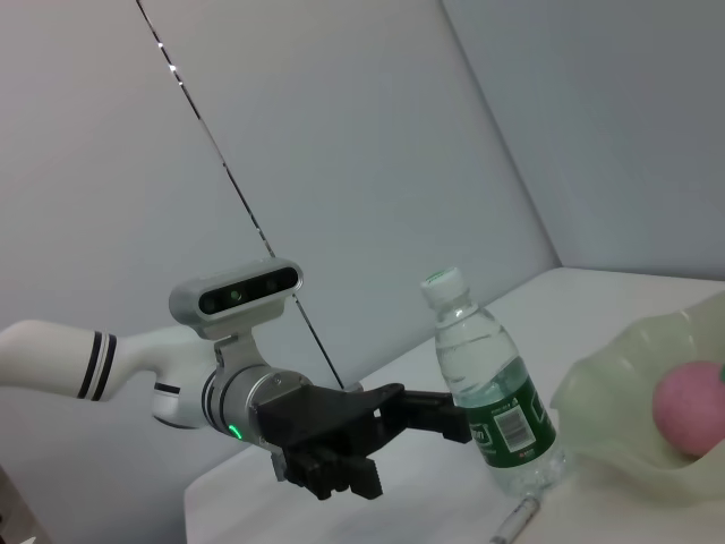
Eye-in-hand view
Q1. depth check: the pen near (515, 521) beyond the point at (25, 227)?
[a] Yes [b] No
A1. [b] No

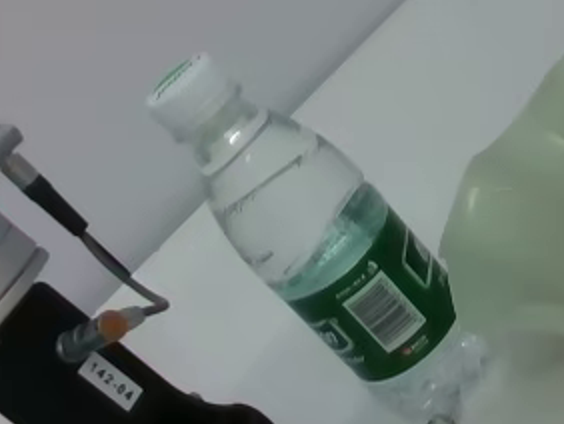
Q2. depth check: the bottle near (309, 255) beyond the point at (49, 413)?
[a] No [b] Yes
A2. [b] Yes

